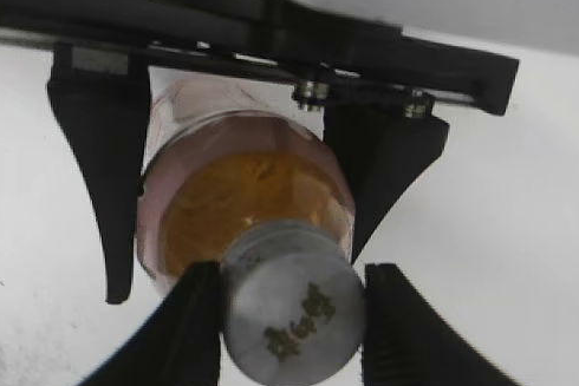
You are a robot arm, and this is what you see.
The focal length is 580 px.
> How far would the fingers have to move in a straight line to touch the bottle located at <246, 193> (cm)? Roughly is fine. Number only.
3
